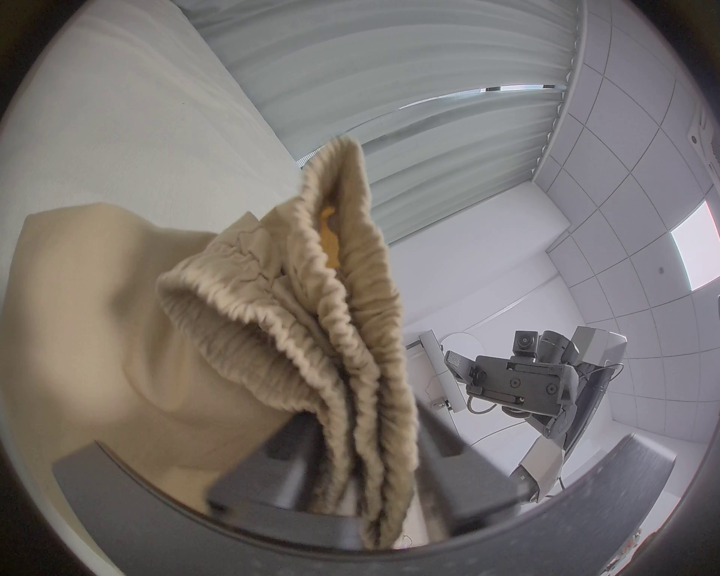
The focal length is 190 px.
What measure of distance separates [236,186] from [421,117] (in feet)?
4.145

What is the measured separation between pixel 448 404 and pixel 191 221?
8.436 feet

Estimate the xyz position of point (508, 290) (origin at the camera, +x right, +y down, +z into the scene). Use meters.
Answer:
(2.071, 0.034, 2.299)

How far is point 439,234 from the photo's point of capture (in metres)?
2.021

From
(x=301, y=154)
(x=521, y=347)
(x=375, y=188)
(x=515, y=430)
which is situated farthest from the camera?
(x=515, y=430)

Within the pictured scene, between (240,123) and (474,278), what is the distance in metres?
2.186

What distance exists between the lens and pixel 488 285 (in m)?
2.377

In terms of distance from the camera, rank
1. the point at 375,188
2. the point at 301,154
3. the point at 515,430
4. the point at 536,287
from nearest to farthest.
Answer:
1. the point at 301,154
2. the point at 375,188
3. the point at 515,430
4. the point at 536,287

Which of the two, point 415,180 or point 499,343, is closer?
point 415,180

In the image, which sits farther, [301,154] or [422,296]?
[422,296]

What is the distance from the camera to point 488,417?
73.90 inches

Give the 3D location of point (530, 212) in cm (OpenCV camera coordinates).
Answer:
(209.0, -93.5, 180.3)

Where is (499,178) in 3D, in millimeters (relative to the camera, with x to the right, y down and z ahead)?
(1533, -1206, 1665)

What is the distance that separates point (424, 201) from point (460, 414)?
2456 mm

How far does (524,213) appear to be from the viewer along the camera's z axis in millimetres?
1822

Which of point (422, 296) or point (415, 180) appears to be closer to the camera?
point (415, 180)

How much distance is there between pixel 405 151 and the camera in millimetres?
1141

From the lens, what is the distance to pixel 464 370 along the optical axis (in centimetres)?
18.6

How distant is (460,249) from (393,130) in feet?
4.655

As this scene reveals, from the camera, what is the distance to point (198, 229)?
162mm

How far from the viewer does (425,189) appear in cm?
155.6

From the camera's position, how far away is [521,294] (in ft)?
7.360

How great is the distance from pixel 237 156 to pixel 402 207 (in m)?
1.594
